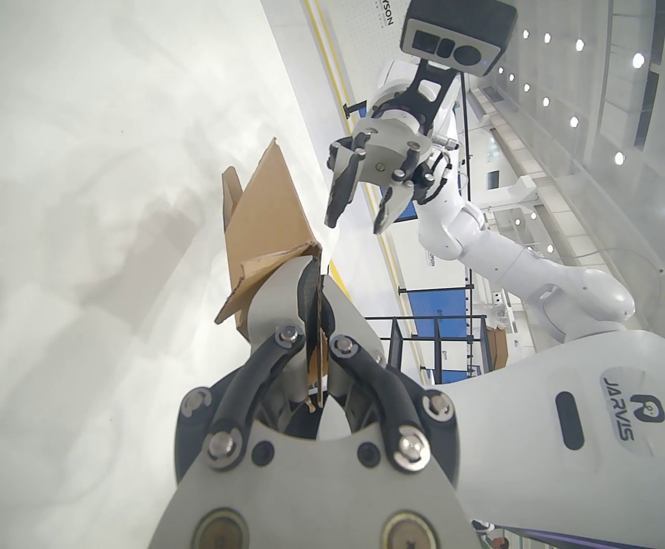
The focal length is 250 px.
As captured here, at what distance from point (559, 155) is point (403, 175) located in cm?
633.6

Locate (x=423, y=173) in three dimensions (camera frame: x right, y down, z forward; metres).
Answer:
(0.087, -0.087, 0.203)

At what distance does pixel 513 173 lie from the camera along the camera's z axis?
4884 millimetres

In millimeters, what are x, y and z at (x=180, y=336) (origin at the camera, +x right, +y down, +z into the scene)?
(-149, 63, 267)

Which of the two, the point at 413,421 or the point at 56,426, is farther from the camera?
the point at 56,426

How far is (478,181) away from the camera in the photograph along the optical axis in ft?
17.087

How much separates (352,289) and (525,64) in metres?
5.986

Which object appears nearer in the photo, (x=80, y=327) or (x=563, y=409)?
(x=80, y=327)

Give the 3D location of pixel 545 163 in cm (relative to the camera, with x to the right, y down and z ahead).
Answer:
(443.0, -224.1, 453.1)

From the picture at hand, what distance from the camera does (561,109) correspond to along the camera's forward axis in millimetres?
3886

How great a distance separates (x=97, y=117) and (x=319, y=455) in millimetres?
308

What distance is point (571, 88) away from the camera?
11.605ft

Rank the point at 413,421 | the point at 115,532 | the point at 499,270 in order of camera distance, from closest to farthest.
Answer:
the point at 413,421
the point at 115,532
the point at 499,270

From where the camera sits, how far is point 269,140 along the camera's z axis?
0.440 meters

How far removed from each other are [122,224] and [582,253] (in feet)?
19.120

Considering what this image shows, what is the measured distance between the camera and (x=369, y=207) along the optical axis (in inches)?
127.63

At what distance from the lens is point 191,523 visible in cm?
4.6

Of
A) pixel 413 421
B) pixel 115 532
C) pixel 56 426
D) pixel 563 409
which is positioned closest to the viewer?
pixel 413 421

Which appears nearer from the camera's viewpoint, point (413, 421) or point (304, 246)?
point (413, 421)

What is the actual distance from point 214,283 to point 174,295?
5.6 cm

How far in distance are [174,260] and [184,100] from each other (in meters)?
0.195

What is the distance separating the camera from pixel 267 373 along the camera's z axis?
7.4 centimetres

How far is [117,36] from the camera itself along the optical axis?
0.216m
